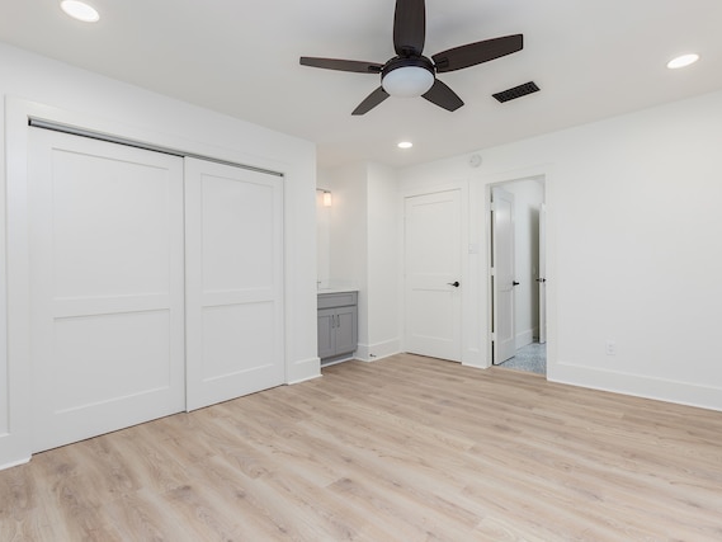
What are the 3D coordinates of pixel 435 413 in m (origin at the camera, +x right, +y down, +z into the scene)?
(0.62, 1.17, 3.03)

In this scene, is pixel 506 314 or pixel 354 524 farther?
pixel 506 314

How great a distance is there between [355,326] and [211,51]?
10.8 feet

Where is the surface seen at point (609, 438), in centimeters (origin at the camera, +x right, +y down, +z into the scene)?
(172, 116, 252)

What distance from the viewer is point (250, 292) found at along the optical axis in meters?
3.55

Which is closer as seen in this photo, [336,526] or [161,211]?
[336,526]

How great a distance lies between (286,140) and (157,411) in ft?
8.91

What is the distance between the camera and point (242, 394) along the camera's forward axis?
349 centimetres

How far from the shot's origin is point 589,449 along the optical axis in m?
2.37

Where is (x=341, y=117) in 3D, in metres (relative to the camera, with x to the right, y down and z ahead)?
(-0.17, -1.39, 3.36)

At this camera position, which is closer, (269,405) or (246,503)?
(246,503)

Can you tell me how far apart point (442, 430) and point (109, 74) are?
3.48 metres

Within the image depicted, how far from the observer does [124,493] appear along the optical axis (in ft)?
6.65

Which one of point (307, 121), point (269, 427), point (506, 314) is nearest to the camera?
point (269, 427)

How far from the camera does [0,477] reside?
2.19 metres

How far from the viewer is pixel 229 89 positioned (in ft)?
9.45

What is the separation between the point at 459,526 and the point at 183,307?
2564 mm

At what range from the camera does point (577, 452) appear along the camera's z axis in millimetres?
2342

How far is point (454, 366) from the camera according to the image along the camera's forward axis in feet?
14.6

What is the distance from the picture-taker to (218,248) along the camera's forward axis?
334 cm

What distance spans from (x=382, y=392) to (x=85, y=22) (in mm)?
3393

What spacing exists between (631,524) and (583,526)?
0.22 metres

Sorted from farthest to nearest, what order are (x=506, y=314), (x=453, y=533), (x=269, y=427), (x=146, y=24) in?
(x=506, y=314) → (x=269, y=427) → (x=146, y=24) → (x=453, y=533)
